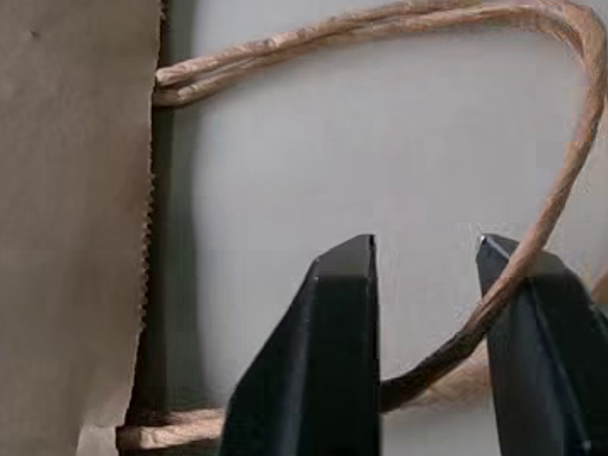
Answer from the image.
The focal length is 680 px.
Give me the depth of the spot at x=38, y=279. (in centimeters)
roughly 13.9 centimeters
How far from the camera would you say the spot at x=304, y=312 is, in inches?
roughly 3.0 inches
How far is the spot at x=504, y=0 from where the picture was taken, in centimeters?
roughly 12.7 centimeters
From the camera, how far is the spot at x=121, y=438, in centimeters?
roughly 12.3 centimeters
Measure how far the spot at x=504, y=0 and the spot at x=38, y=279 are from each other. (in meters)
roughly 0.107 meters
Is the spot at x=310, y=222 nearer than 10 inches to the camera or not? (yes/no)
yes
